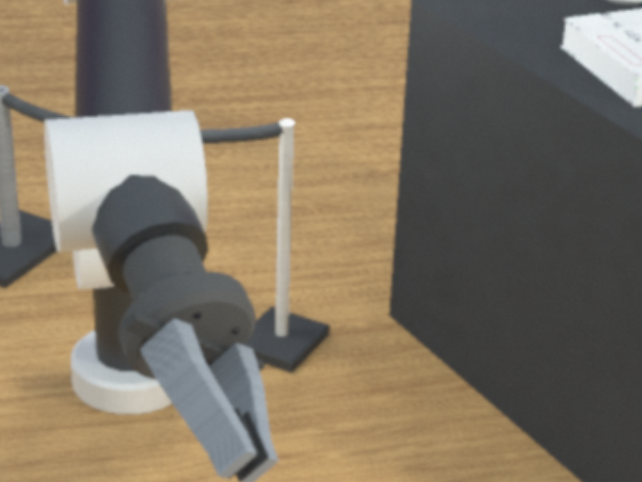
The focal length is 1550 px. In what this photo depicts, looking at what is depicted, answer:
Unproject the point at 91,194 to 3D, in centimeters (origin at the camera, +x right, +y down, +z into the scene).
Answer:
(-14.0, -2.8, 96.1)

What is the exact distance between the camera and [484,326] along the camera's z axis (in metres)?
1.455

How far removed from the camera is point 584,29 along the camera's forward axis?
1315mm

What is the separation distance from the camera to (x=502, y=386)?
145.5cm

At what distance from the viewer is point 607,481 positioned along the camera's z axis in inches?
53.07

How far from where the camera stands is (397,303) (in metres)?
1.584

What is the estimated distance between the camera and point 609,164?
1.240m

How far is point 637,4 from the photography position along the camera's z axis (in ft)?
4.707

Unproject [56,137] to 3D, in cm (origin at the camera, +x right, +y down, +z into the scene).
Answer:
(-16.2, -6.3, 96.7)

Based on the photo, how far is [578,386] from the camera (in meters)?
1.350

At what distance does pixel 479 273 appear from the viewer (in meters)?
1.441
